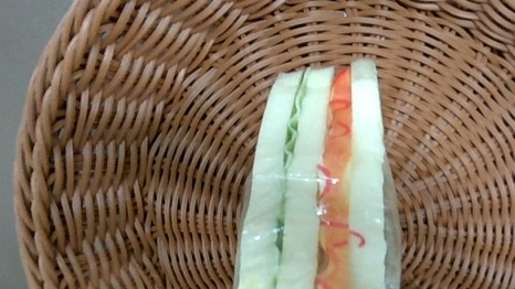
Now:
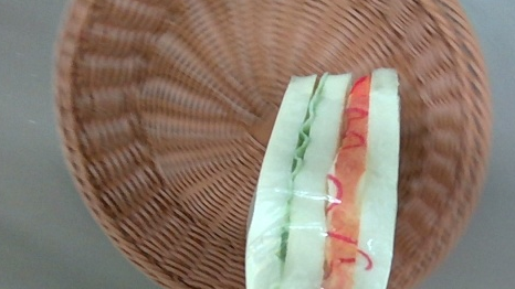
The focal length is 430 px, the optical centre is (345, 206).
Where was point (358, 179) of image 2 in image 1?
moved
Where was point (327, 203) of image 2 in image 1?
moved
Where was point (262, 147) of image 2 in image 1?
hidden
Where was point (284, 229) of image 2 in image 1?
moved
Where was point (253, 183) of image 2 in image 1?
out of view
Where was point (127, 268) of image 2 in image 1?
out of view
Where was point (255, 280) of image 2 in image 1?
moved
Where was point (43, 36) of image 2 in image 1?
[14, 56]
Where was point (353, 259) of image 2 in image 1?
moved
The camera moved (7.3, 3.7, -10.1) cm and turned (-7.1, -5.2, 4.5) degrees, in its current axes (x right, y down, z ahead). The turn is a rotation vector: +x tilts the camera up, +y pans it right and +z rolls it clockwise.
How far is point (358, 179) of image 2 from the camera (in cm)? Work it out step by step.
Same point in image 1: it moved, so can't triangulate
Depth ≈ 15.4 cm
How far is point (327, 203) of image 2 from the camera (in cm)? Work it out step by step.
Same point in image 1: it moved, so can't triangulate
Depth ≈ 14.8 cm
